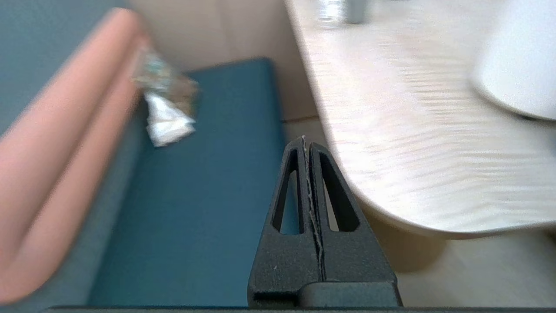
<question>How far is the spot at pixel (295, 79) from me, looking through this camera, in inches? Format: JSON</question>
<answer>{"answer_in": 60.0}</answer>
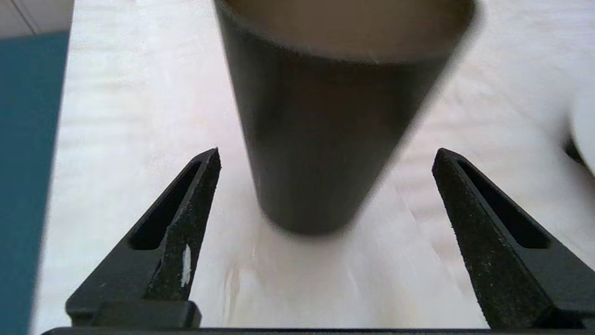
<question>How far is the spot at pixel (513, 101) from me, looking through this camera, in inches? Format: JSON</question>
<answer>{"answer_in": 9.2}</answer>
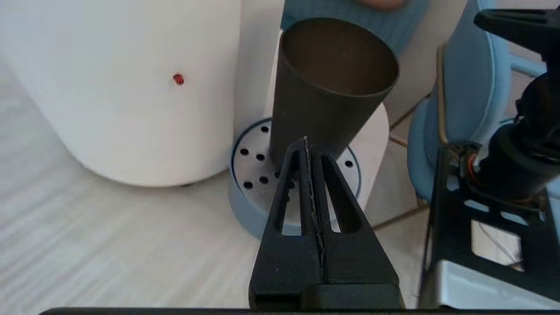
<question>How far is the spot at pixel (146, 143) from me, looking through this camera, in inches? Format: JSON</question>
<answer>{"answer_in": 8.4}</answer>
